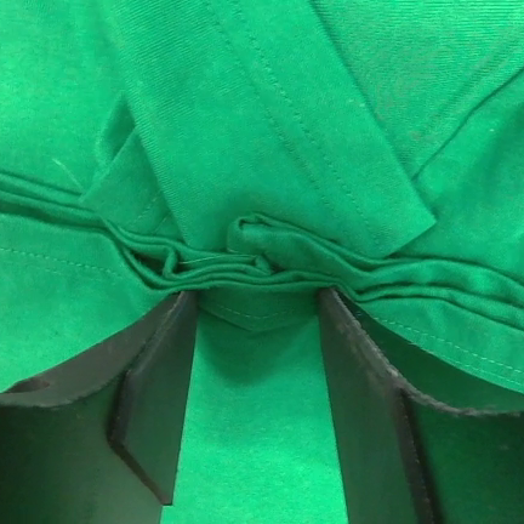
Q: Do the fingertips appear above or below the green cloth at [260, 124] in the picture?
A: Below
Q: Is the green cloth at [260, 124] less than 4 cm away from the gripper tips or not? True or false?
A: False
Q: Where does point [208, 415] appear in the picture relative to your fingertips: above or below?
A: Below
